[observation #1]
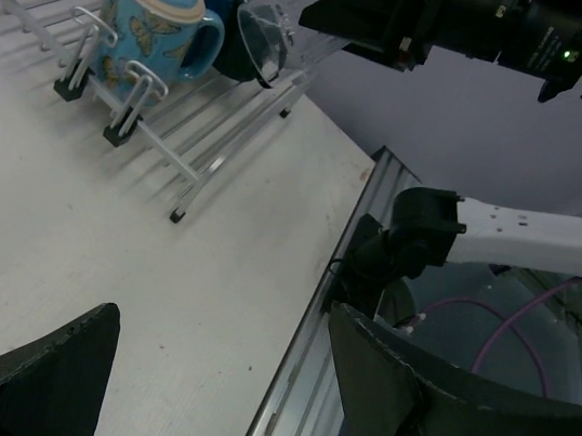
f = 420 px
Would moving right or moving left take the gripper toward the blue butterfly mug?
left

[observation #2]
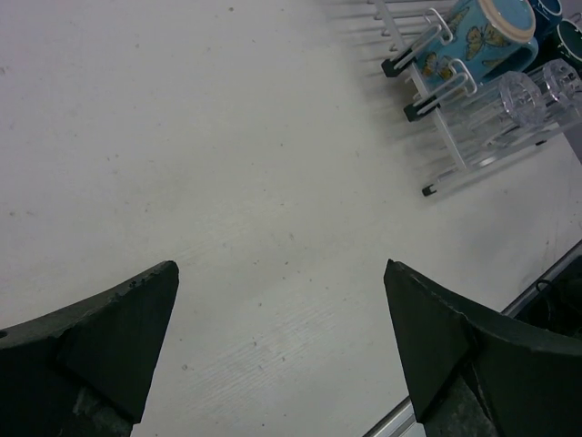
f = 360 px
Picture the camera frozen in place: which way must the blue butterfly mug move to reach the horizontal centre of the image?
left

